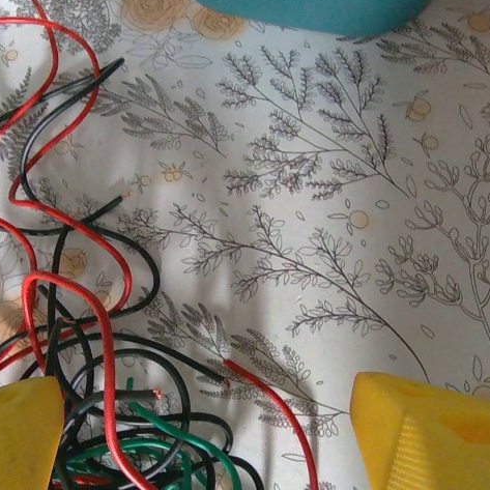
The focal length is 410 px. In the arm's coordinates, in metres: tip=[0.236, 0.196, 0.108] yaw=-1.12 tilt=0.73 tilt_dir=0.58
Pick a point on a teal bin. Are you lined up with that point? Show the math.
Teal bin: at (345, 13)
Going straight down, the gripper lands at: (227, 377)
Gap right in the picture ≈ 0.066 m
Gap up in the picture ≈ 0.173 m
Picture right, in the arm's axes = (cos(yaw), sin(yaw)) = (cos(-1.12), sin(-1.12)) = (0.436, -0.900)
Picture up, in the arm's axes = (-sin(yaw), cos(yaw)) = (0.900, 0.436)
Move = gap right × picture right + gap up × picture up = 0.066 × (0.436, -0.900) + 0.173 × (0.900, 0.436) = (0.184, 0.016) m
Target = tip + move = (0.236, 0.196) + (0.184, 0.016) = (0.420, 0.212) m
Distance to move = √(0.184² + 0.016²) = 0.185 m
Lined up (within 0.02 m)? 0.185 ≥ 0.02, so no
